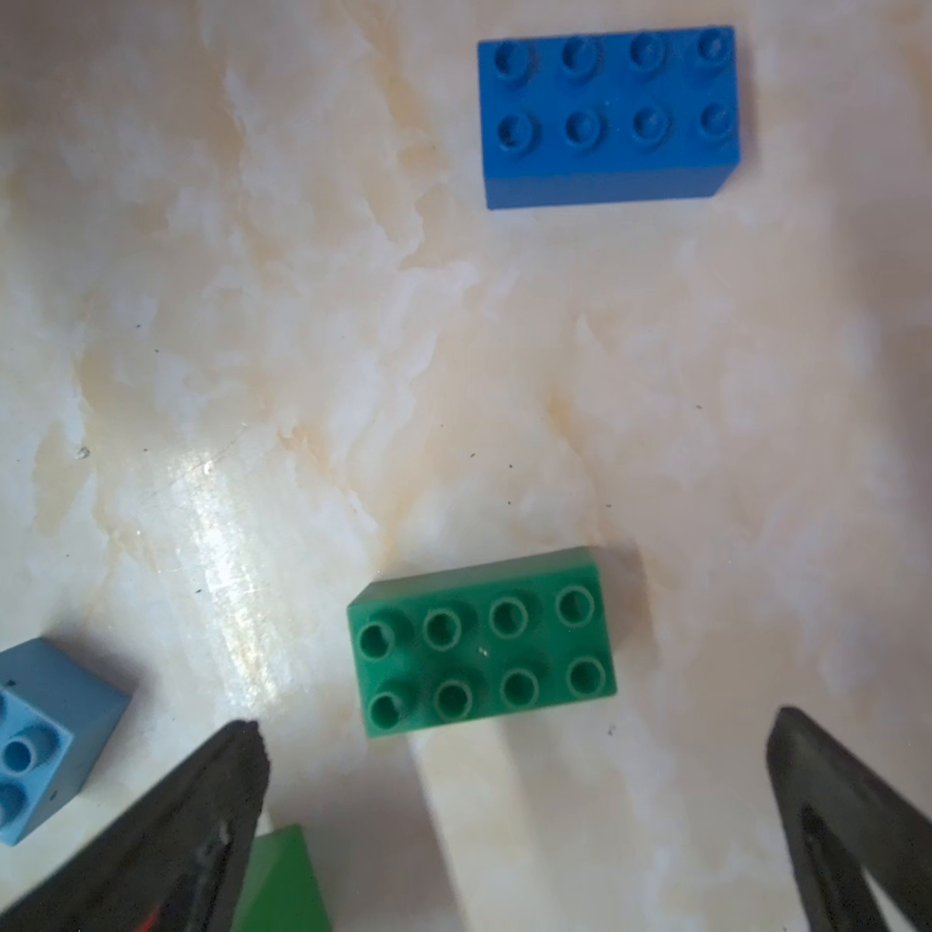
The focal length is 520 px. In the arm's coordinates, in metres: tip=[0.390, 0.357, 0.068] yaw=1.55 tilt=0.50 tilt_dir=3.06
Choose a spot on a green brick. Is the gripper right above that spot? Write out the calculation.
Green brick: at (481, 641)
Spot straight below the gripper: (515, 679)
Error right in the picture ≈ -0.009 m
Error up in the picture ≈ 0.008 m
Picture right, in the arm's axes = (cos(yaw), sin(yaw)) = (cos(1.55), sin(1.55)) = (0.021, 1.000)
Picture up, in the arm's axes = (-sin(yaw), cos(yaw)) = (-1.000, 0.021)
Move = error right × picture right + error up × picture up = -0.009 × (0.021, 1.000) + 0.008 × (-1.000, 0.021) = (-0.008, -0.009) m
Target = tip + move = (0.390, 0.357) + (-0.008, -0.009) = (0.382, 0.348) m
Length of the move = √((-0.008)² + (-0.009)²) = 0.012 m
Lined up (within 0.02 m)? 0.012 < 0.02, so yes
